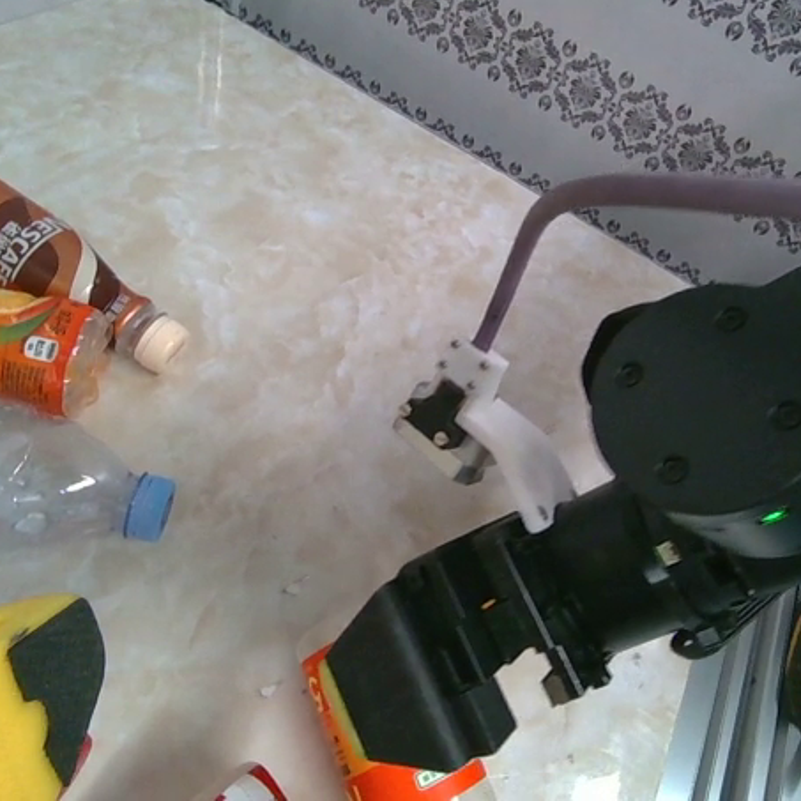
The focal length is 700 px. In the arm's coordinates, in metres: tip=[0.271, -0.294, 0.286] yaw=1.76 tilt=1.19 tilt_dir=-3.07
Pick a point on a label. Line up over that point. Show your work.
Label: pixel (4, 342)
Going straight down, the gripper lands: below the picture
Offset right in the picture ~ -0.164 m
Offset up in the picture ~ 0.199 m
Picture right, in the arm's axes = (cos(yaw), sin(yaw)) = (cos(1.76), sin(1.76)) = (-0.188, 0.982)
Picture up, in the arm's axes = (-sin(yaw), cos(yaw)) = (-0.982, -0.188)
Move = offset right * picture right + offset up * picture up = -0.164 * (-0.188, 0.982) + 0.199 * (-0.982, -0.188) = (-0.165, -0.198) m
Target = tip + move = (0.271, -0.294) + (-0.165, -0.198) = (0.106, -0.492) m
Distance to move = sqrt((-0.165)**2 + (-0.198)**2) = 0.258 m
Lined up to begin with (within 0.02 m)? 0.258 >= 0.02, so no
